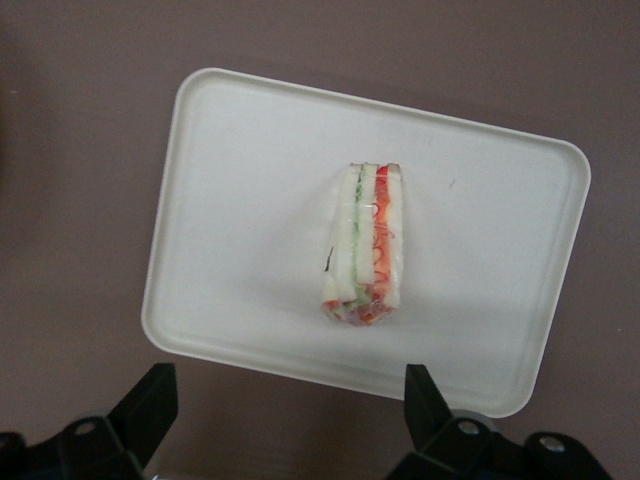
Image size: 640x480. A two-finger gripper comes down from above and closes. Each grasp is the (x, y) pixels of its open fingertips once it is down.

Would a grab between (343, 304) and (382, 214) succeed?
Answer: No

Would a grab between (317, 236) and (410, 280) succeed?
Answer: Yes

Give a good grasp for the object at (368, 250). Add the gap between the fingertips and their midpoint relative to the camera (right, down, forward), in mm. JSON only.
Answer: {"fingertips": [[318, 240], [413, 250]], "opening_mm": 81, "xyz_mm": [37, 0, 329]}

